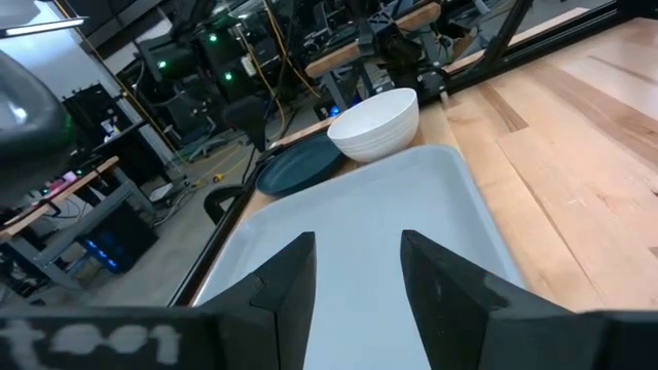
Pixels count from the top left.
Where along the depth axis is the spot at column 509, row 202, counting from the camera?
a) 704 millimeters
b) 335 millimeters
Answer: b
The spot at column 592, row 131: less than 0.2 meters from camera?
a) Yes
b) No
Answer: b
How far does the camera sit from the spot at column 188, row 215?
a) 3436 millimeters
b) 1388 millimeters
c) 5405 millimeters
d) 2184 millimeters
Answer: a
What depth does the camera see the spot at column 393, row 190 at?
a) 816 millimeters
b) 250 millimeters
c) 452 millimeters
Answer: c
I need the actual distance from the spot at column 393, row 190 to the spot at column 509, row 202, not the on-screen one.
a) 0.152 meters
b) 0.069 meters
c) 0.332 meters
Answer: a
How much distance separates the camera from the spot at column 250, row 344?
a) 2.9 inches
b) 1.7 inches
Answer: b
